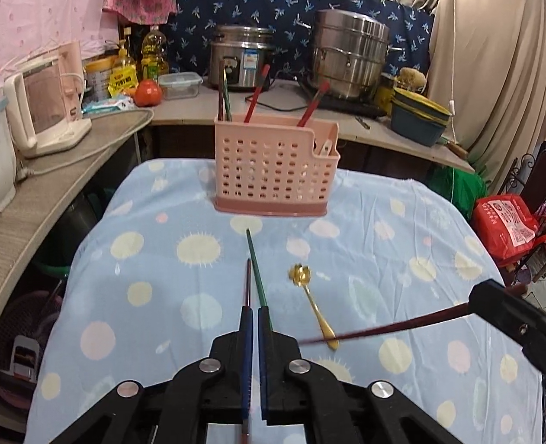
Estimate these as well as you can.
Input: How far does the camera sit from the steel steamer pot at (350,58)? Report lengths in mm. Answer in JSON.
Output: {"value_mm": 718}
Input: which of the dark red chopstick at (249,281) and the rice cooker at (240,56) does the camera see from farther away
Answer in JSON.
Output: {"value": "rice cooker"}
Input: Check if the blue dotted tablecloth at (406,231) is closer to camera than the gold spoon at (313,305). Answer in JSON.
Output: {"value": false}
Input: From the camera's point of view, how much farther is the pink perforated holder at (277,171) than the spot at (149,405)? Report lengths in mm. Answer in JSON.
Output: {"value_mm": 329}
